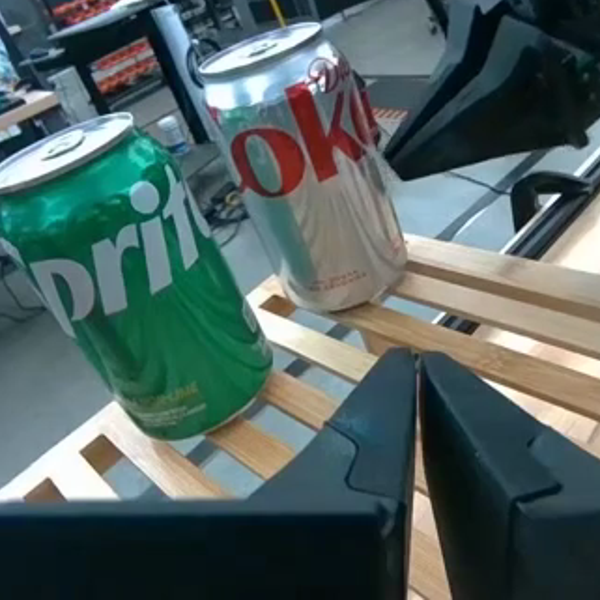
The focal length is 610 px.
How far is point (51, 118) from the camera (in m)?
2.576
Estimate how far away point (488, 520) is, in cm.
6.6
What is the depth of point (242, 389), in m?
0.245
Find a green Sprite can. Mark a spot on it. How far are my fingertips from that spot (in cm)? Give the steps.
Where the fingertips would meet: at (416, 375), depth ≈ 11.0 cm
Green Sprite can: at (141, 283), depth ≈ 20.5 cm
Ahead = object depth − fingertip depth = 20.5 − 11.0 = 9.5 cm
Right of the fingertips ≈ -8.4 cm
Down from the fingertips ≈ -1.4 cm
Distance = √(ahead² + right² + down²) = √(9.5² + (-8.4)² + (-1.4)²) = 12.8 cm
